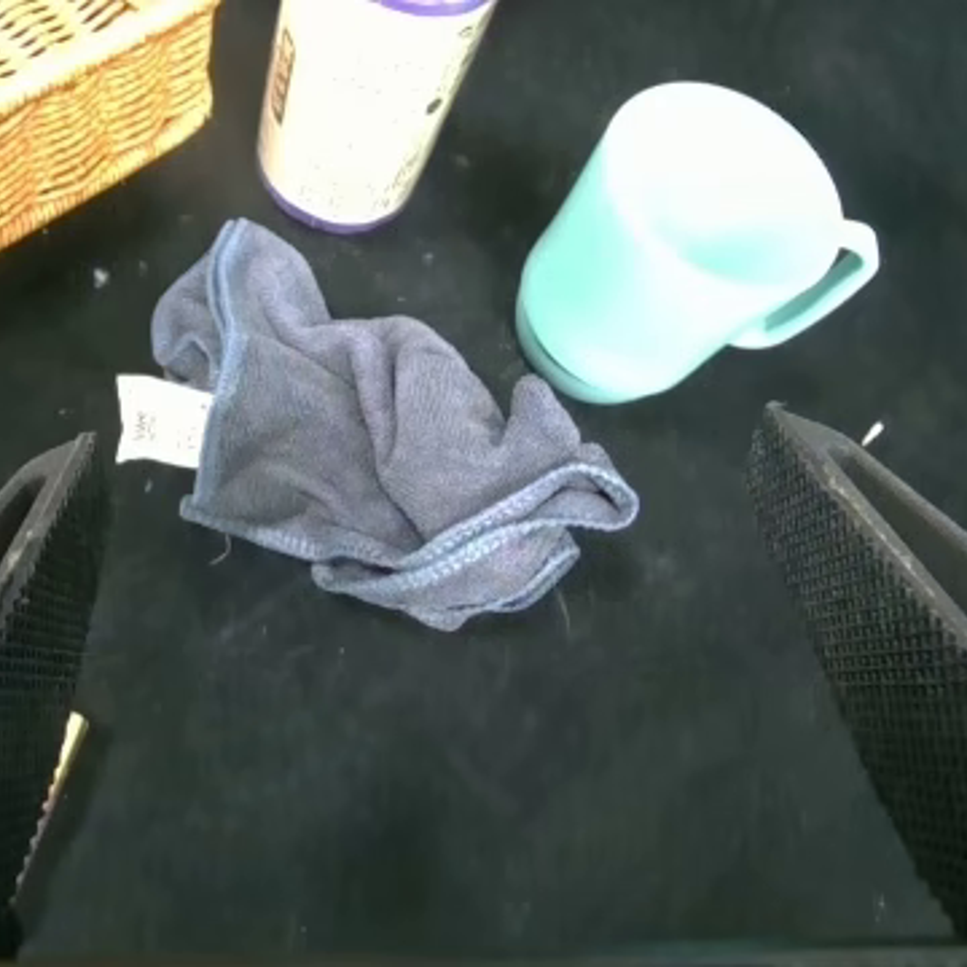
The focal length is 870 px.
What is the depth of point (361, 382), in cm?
26.5
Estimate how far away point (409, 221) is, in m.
0.342
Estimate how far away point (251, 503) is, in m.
0.270
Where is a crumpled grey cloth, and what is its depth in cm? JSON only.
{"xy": [377, 460], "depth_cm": 25.9}
